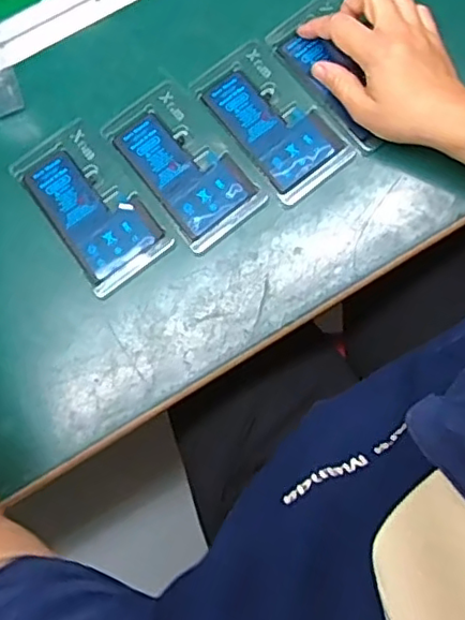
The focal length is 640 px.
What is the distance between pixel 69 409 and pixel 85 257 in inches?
4.29

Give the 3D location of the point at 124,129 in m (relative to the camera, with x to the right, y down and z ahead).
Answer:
(-0.085, -0.142, 0.484)

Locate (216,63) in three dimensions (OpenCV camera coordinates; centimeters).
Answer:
(-1.3, -19.9, 49.3)

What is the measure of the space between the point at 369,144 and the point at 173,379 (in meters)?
0.231

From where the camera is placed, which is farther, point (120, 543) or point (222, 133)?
point (120, 543)

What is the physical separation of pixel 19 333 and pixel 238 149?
0.708 feet

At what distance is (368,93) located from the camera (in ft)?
1.485

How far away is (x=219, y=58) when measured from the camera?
0.493m

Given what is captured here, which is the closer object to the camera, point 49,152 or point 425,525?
point 425,525

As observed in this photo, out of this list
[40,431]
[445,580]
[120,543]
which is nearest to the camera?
[445,580]

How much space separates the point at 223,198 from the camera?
1.569 feet

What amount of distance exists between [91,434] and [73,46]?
310 millimetres

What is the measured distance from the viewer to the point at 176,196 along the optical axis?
1.571 ft

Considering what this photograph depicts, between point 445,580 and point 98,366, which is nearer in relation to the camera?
point 445,580

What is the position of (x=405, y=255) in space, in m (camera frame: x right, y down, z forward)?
(0.131, -0.042, 0.486)

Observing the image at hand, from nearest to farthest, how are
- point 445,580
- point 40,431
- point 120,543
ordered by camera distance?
1. point 445,580
2. point 40,431
3. point 120,543

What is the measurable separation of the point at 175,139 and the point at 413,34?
0.196 metres

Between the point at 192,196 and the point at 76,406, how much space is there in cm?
17.3

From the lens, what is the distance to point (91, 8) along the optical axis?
1.687ft

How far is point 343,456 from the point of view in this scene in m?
0.308

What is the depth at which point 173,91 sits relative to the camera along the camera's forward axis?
0.486m

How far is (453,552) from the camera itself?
19.8 centimetres

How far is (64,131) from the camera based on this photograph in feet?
1.588
